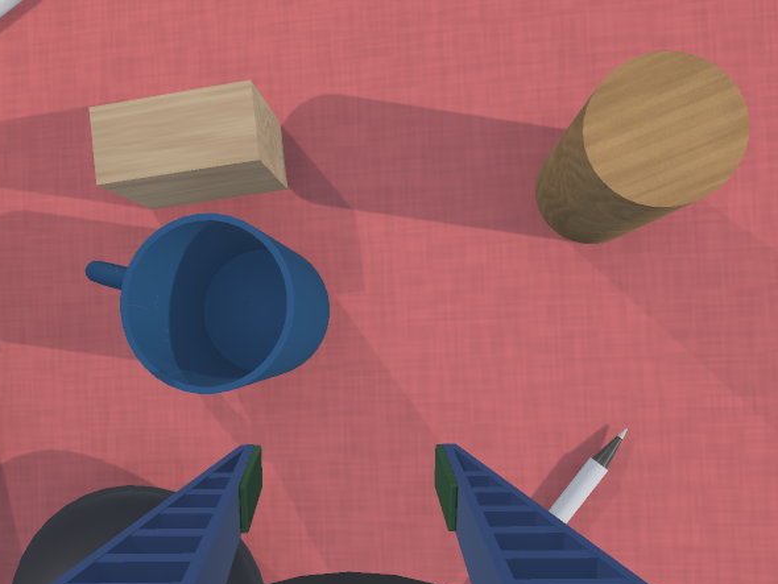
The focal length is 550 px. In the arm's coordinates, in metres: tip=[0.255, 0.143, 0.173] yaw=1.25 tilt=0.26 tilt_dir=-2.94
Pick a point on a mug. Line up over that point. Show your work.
Mug: pixel (218, 303)
Spot straight below the gripper: (385, 397)
Offset right in the picture: about -0.095 m
Offset up in the picture: about 0.053 m
Picture right, in the arm's axes = (cos(yaw), sin(yaw)) = (cos(1.25), sin(1.25)) = (0.315, 0.949)
Picture up, in the arm's axes = (-sin(yaw), cos(yaw)) = (-0.949, 0.315)
Move = offset right * picture right + offset up * picture up = -0.095 * (0.315, 0.949) + 0.053 * (-0.949, 0.315) = (-0.080, -0.073) m
New position = tip + move = (0.255, 0.143) + (-0.080, -0.073) = (0.175, 0.070) m
Length of the move = sqrt((-0.080)^2 + (-0.073)^2) = 0.108 m
Lined up before the move (within 0.02 m)? 0.108 >= 0.02, so no
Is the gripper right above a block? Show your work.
Block: pixel (189, 146)
Spot straight below the gripper: (385, 397)
Offset right in the picture: about -0.089 m
Offset up in the picture: about 0.125 m
Picture right, in the arm's axes = (cos(yaw), sin(yaw)) = (cos(1.25), sin(1.25)) = (0.315, 0.949)
Picture up, in the arm's axes = (-sin(yaw), cos(yaw)) = (-0.949, 0.315)
Move = offset right * picture right + offset up * picture up = -0.089 * (0.315, 0.949) + 0.125 * (-0.949, 0.315) = (-0.147, -0.045) m
New position = tip + move = (0.255, 0.143) + (-0.147, -0.045) = (0.108, 0.098) m
Length of the move = sqrt((-0.147)^2 + (-0.045)^2) = 0.154 m
Lined up (within 0.02 m)? 0.154 >= 0.02, so no
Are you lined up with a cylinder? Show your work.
Cylinder: pixel (644, 146)
Spot straight below the gripper: (385, 397)
Offset right in the picture: about 0.104 m
Offset up in the picture: about 0.106 m
Picture right, in the arm's axes = (cos(yaw), sin(yaw)) = (cos(1.25), sin(1.25)) = (0.315, 0.949)
Picture up, in the arm's axes = (-sin(yaw), cos(yaw)) = (-0.949, 0.315)
Move = offset right * picture right + offset up * picture up = 0.104 * (0.315, 0.949) + 0.106 * (-0.949, 0.315) = (-0.068, 0.132) m
New position = tip + move = (0.255, 0.143) + (-0.068, 0.132) = (0.187, 0.275) m
Length of the move = sqrt((-0.068)^2 + 0.132^2) = 0.148 m
Lined up (within 0.02 m)? 0.148 >= 0.02, so no
